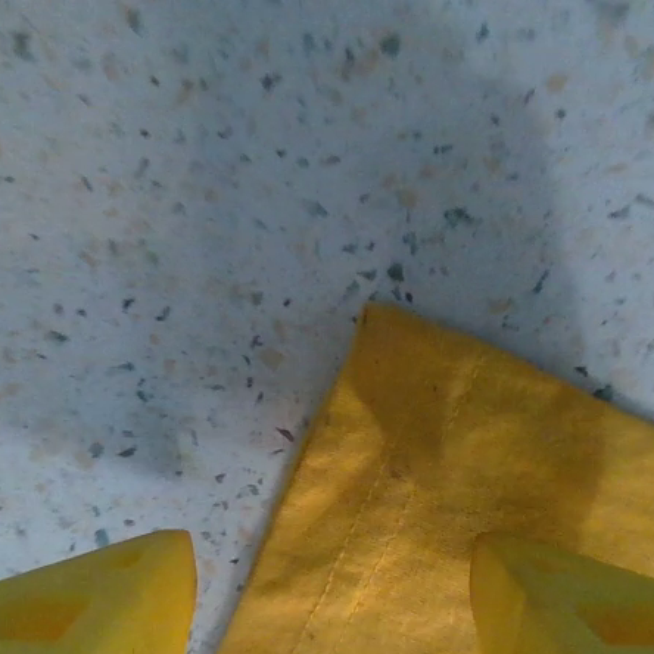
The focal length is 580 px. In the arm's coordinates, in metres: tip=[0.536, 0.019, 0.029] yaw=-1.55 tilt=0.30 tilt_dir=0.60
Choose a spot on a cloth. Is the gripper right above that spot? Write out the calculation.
Cloth: at (442, 442)
Going straight down, the gripper lands at: (338, 536)
Gap right in the picture ≈ 0.017 m
Gap up in the picture ≈ 0.019 m
Picture right, in the arm's axes = (cos(yaw), sin(yaw)) = (cos(-1.55), sin(-1.55)) = (0.021, -1.000)
Picture up, in the arm's axes = (-sin(yaw), cos(yaw)) = (1.000, 0.021)
Move = gap right * picture right + gap up * picture up = 0.017 * (0.021, -1.000) + 0.019 * (1.000, 0.021) = (0.019, -0.017) m
New position = tip + move = (0.536, 0.019) + (0.019, -0.017) = (0.555, 0.002) m
Distance to move = sqrt(0.019^2 + (-0.017)^2) = 0.025 m
Lined up (within 0.02 m)? 0.025 >= 0.02, so no
